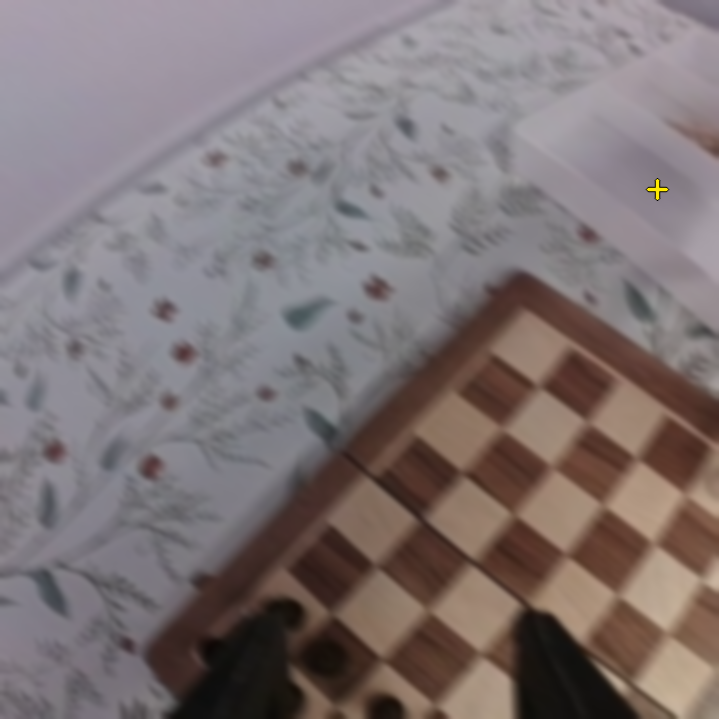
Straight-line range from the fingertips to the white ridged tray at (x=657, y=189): 37.2 centimeters.
